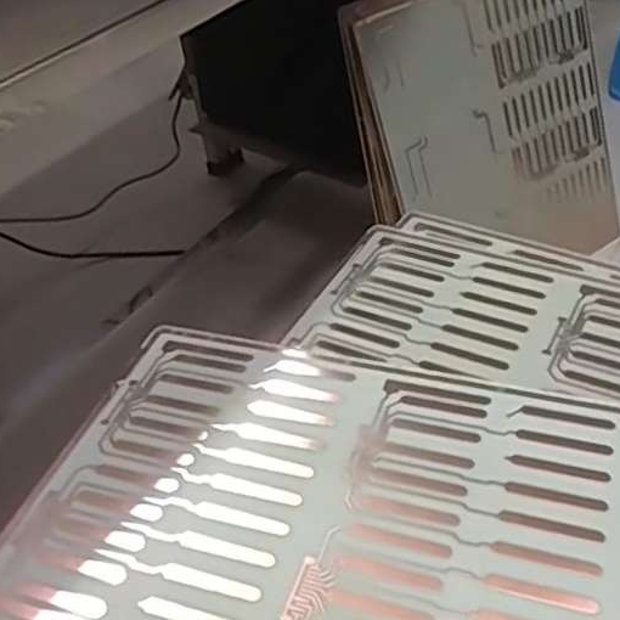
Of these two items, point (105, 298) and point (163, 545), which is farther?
point (105, 298)

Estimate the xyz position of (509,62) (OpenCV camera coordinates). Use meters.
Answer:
(0.299, -0.369, 1.107)

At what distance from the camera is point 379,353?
498 mm

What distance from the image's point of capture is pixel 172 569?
1.295 feet

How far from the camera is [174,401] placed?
0.49m

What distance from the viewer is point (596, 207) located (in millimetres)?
1252

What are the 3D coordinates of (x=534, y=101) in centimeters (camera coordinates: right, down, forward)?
(34.9, -32.4, 115.1)

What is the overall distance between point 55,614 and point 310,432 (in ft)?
0.54

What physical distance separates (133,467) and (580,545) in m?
0.26

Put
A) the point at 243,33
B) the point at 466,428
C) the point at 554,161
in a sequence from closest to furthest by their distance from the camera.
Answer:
the point at 466,428, the point at 554,161, the point at 243,33

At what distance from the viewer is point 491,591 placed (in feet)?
1.20

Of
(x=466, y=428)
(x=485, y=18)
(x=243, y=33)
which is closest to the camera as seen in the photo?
(x=466, y=428)

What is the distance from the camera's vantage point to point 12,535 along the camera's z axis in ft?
1.39

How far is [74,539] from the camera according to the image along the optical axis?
1.372ft

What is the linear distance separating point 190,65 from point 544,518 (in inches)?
51.04

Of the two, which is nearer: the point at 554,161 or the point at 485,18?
the point at 485,18

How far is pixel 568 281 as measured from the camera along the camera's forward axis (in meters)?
0.53

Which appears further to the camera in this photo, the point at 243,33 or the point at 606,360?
the point at 243,33

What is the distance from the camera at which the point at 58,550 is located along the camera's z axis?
414 millimetres

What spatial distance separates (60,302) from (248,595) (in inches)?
41.85

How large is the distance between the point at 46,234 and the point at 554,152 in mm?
945

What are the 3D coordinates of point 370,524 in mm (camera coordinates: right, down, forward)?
(32, 114, 401)

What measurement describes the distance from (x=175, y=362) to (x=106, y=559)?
144 millimetres
